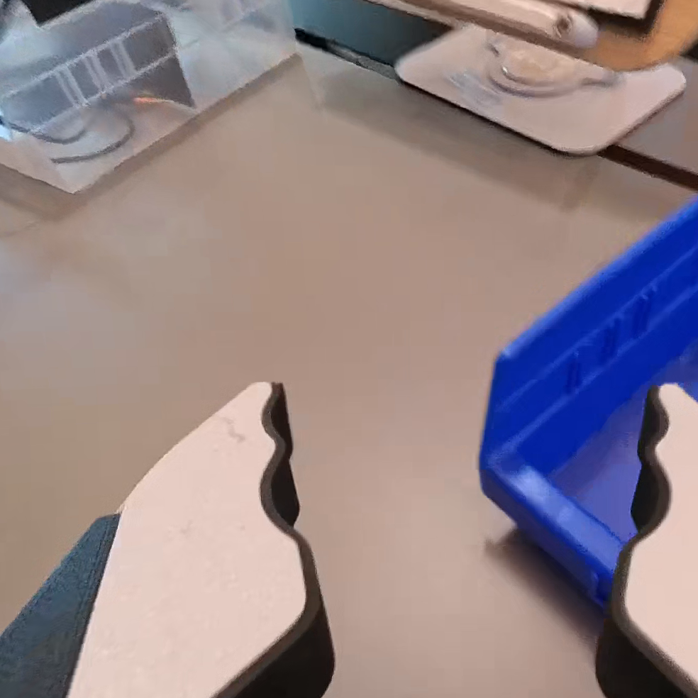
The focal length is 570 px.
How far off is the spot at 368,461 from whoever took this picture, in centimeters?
29.5 centimeters

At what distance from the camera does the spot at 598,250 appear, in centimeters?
36.7 centimeters

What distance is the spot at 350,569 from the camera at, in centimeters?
25.9 centimeters

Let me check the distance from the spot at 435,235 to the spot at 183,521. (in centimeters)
34.3 centimeters

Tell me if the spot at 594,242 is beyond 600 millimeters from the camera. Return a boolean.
false

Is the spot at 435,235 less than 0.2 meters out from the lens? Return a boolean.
false

